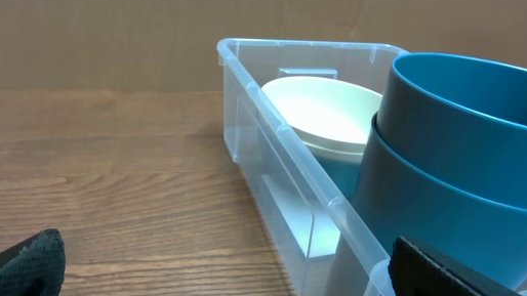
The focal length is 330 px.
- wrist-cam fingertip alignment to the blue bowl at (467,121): right by 8.8 cm, up by 2.1 cm
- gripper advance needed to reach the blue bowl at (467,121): 4.0 cm
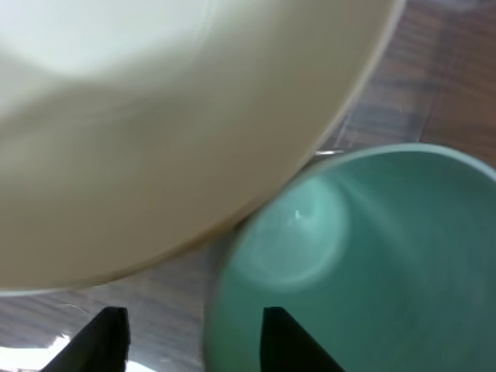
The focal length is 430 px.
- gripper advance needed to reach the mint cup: 5.1 cm
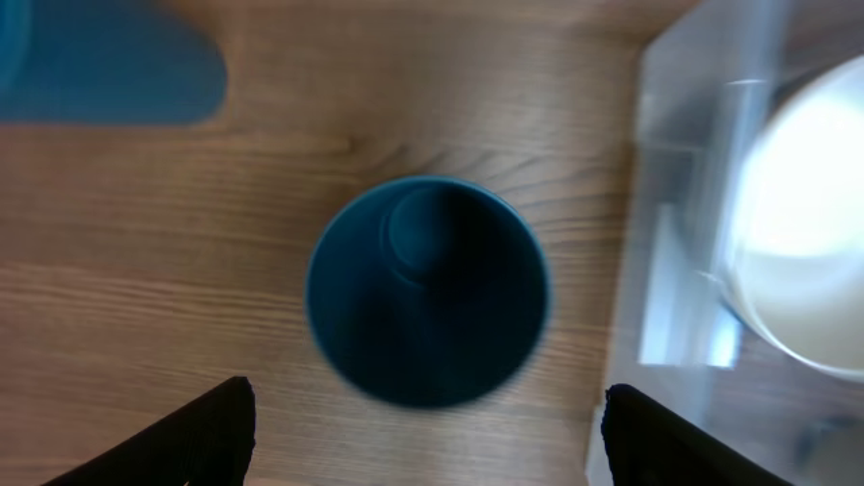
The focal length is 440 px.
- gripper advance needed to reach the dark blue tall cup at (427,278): 19.3 cm
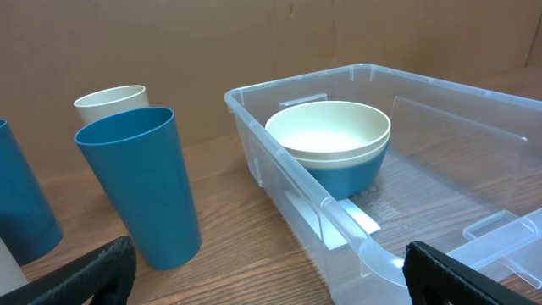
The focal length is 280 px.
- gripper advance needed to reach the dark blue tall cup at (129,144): 13.8 cm
